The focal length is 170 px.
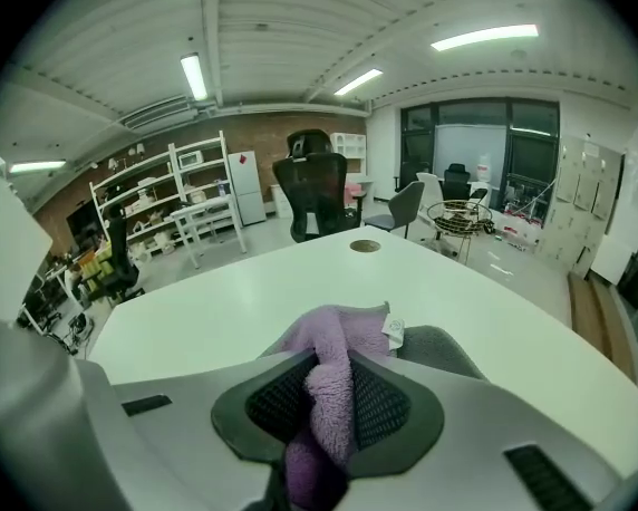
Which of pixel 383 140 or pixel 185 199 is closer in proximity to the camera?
pixel 185 199

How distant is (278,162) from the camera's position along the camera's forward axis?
3.384ft

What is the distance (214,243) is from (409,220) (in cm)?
297.6

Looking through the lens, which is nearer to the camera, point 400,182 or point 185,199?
point 185,199

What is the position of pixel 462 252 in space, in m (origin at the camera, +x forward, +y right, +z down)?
(1.656, 1.746, -0.061)

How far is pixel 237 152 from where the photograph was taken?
3288 mm

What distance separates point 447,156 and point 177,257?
5.561 metres

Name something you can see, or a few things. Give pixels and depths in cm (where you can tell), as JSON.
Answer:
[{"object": "white care tag", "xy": [394, 330]}, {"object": "purple cloth", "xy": [332, 395], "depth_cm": 7.6}]

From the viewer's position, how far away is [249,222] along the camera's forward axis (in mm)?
3472

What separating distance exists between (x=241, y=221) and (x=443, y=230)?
3.502m

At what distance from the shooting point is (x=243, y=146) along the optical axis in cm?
329.9

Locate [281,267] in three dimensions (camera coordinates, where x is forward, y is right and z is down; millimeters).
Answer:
(273, -61, 19)

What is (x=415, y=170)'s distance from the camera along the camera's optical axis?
347.4 cm

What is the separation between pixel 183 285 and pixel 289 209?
146.61 inches

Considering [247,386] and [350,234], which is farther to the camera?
[350,234]

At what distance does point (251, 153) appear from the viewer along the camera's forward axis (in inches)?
117.24

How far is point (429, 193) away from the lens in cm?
136.4

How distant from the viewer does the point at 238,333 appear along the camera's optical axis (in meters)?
0.161
